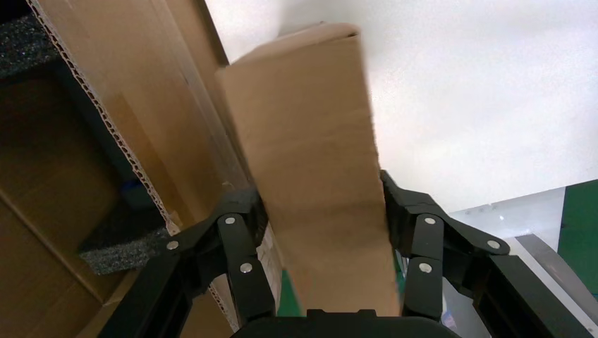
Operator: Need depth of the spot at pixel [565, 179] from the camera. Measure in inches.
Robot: Looks like 16.2 in.
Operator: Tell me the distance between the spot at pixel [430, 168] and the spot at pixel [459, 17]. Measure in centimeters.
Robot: Around 18.0 cm, point to point.
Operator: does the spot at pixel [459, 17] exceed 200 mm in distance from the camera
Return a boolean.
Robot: True
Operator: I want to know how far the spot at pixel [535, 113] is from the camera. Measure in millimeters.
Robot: About 362 mm.
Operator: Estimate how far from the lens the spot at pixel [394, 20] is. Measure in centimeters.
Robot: Close to 31.1 cm.
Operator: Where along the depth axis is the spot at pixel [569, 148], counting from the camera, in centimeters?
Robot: It's 38.6 cm away.
